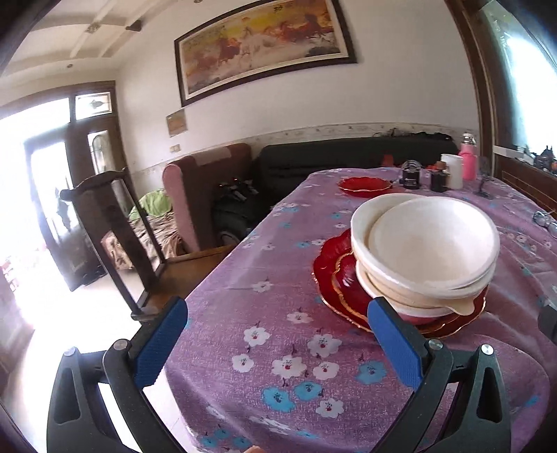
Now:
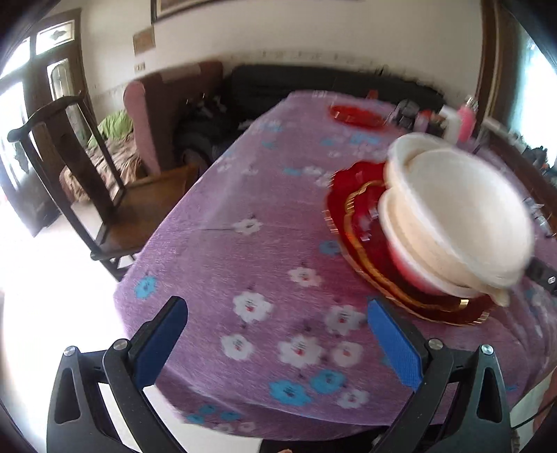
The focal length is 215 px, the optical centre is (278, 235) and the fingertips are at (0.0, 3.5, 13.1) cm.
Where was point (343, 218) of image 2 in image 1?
[330, 275]
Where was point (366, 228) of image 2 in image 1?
[350, 280]
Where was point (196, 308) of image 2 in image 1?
[218, 337]
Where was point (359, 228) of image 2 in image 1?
[344, 281]
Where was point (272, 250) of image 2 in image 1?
[277, 301]
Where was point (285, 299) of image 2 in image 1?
[280, 331]
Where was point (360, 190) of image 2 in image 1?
[350, 252]
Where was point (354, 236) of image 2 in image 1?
[337, 287]
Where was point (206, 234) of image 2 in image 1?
[230, 292]
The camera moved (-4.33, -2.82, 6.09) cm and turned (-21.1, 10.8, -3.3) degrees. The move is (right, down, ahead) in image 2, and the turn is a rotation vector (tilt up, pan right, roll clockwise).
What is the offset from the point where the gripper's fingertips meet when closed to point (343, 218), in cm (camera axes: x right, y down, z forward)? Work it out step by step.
Match in image 1: (330, 275)
Lens distortion: small
Without the rotation = (330, 275) rotated by (21.1, -10.8, 3.3) degrees = (288, 196)
Disparity in x = 288 − 343 = -55 px
Pixels from centre = 288 − 278 = 10 px
Depth = (focal length × move right − pixels from centre × move ahead) / disparity = (215 × (-4.33) − 10 × 6.09) / (-55) = (-930.95 − 60.9) / (-55) = -991.85 / (-55) = 18.0 cm
Right of the camera ≈ 5.6 cm
Down from the camera ≈ -1.5 cm
Offset = (right, down, depth) − fingertips = (5.6, -1.5, 18.0) − (0.0, 3.5, 13.1) = (5.6, -5.0, 4.9) cm
Between the fingers? no
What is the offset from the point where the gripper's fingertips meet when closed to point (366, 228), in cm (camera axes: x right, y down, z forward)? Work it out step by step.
Match in image 1: (350, 280)
Lens distortion: small
Without the rotation = (350, 280) rotated by (21.1, -10.8, 3.3) degrees = (306, 202)
Disparity in x = 306 − 366 = -60 px
Pixels from centre = 306 − 278 = 28 px
Depth = (focal length × move right − pixels from centre × move ahead) / disparity = (215 × (-4.33) − 28 × 6.09) / (-60) = (-930.95 − 170.52) / (-60) = -1101.47 / (-60) = 18.4 cm
Right of the camera ≈ 8.0 cm
Down from the camera ≈ -0.6 cm
Offset = (right, down, depth) − fingertips = (8.0, -0.6, 18.4) − (0.0, 3.5, 13.1) = (8.0, -4.1, 5.3) cm
Between the fingers? no
